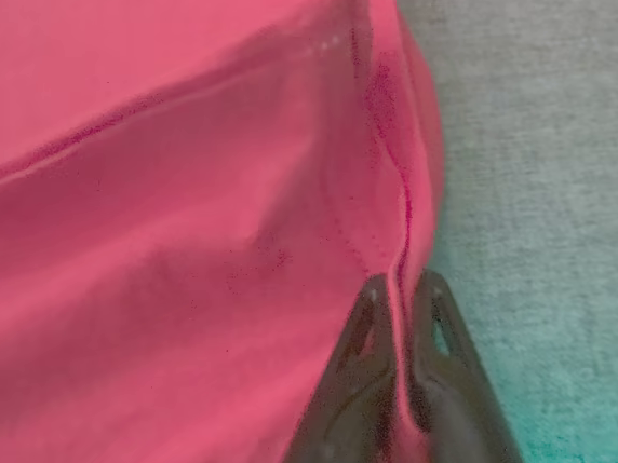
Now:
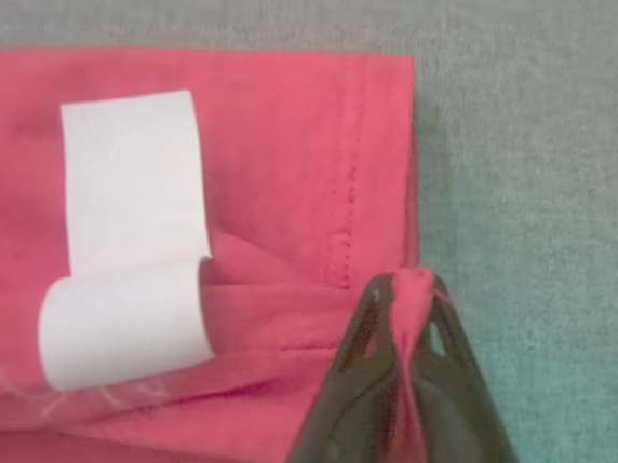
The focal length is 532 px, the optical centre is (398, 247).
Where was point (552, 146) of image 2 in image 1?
out of view
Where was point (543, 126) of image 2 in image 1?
out of view
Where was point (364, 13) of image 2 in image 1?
out of view
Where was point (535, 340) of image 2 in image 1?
out of view
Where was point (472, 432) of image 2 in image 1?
on the gripper
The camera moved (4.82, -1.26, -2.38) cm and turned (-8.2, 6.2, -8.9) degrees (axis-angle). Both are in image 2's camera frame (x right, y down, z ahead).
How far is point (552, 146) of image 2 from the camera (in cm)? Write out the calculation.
Match in image 1: out of view, so can't triangulate
Depth by eye ≈ 14.5 cm
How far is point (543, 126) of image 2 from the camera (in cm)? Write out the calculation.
Match in image 1: out of view, so can't triangulate
Depth by eye ≈ 14.6 cm
